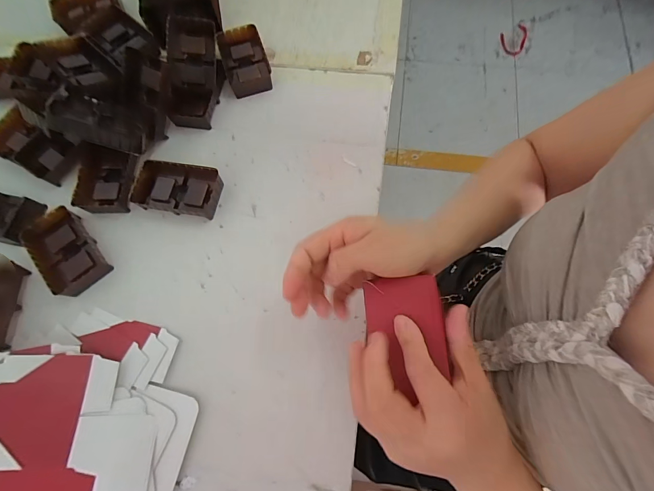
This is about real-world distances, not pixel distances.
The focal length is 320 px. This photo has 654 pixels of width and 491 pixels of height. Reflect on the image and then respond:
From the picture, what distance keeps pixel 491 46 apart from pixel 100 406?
1.762 meters

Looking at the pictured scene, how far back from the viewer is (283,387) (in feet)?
1.054

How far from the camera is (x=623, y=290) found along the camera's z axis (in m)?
0.178

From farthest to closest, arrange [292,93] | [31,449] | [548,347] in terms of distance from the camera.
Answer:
[292,93], [31,449], [548,347]

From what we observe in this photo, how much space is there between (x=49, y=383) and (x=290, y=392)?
23.0 centimetres

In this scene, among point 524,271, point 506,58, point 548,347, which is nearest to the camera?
point 548,347

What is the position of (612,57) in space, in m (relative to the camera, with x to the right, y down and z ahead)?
(1.125, -0.739, 1.267)

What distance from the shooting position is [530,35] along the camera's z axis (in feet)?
4.353

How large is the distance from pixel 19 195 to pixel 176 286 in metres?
0.244

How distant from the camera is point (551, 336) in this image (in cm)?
21.3

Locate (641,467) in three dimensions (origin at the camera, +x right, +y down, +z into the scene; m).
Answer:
(0.158, 0.111, 0.161)

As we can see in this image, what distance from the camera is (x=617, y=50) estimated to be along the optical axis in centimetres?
128.3

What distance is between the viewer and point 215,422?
0.314m

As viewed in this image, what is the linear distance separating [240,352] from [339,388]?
0.108 m

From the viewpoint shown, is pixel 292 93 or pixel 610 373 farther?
pixel 292 93

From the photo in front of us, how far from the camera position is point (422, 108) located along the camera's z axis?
4.190 feet

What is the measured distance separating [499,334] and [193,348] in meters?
0.308

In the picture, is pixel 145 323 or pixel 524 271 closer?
pixel 524 271

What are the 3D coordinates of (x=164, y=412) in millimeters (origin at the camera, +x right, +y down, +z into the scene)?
(-160, 163, 315)

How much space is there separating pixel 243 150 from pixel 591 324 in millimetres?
383

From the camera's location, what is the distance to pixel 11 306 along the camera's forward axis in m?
0.359

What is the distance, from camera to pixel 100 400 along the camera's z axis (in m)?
0.310

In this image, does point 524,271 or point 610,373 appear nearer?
point 610,373
